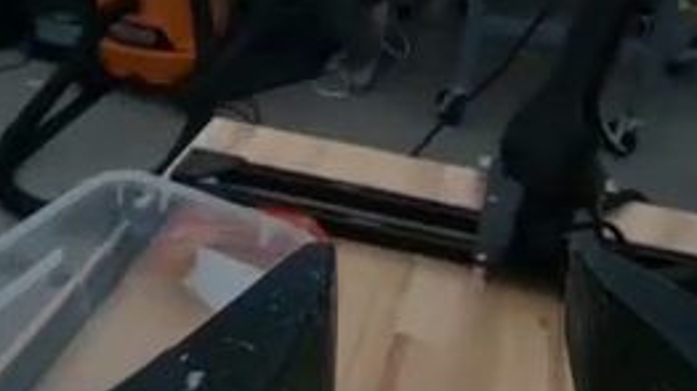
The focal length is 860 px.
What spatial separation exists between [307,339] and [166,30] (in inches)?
110.37

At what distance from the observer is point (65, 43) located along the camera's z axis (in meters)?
2.984

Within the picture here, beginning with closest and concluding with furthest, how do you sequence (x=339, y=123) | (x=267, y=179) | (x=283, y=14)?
(x=283, y=14) → (x=267, y=179) → (x=339, y=123)

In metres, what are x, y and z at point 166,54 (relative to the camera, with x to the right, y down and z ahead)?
(-0.583, -0.455, 2.770)

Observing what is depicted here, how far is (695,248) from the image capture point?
2.918ft

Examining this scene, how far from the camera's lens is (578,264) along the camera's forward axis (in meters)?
0.102

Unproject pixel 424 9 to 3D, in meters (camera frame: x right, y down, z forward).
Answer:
(0.328, -0.805, 3.664)

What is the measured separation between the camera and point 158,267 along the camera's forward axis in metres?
0.787

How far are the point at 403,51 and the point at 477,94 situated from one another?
0.512 meters

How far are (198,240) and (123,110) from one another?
213.8 cm

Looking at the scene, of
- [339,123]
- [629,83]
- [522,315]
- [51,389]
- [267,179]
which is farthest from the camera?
[629,83]

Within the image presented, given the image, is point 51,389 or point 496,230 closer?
point 51,389

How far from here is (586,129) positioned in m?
0.757

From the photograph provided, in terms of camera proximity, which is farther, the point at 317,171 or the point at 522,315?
the point at 317,171

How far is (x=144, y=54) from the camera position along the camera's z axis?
9.126 ft

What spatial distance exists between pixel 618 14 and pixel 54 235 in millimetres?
490

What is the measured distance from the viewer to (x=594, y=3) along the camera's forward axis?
28.47 inches

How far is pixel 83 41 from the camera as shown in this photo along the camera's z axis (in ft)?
9.048

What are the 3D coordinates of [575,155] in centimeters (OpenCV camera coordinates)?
(20.4, -3.6, 76.4)

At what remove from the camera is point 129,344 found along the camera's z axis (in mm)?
716

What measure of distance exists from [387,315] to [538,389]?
0.147 meters

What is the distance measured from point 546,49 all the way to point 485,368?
9.364 feet

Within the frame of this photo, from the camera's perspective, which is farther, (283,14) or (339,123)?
(339,123)
